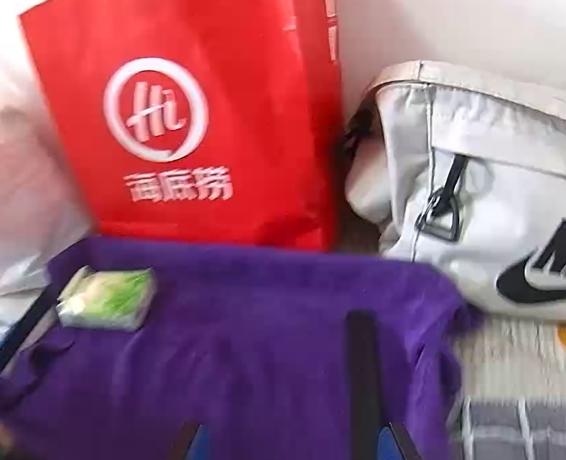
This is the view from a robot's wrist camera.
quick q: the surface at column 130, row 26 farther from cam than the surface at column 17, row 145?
no
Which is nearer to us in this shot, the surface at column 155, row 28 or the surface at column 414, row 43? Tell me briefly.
Closer: the surface at column 155, row 28
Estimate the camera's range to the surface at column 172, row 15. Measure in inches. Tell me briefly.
Around 9.7 inches.
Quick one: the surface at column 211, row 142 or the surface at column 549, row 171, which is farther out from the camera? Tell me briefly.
The surface at column 211, row 142, by depth.
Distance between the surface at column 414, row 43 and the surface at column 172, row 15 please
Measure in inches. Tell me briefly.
Around 8.0 inches, point to point.
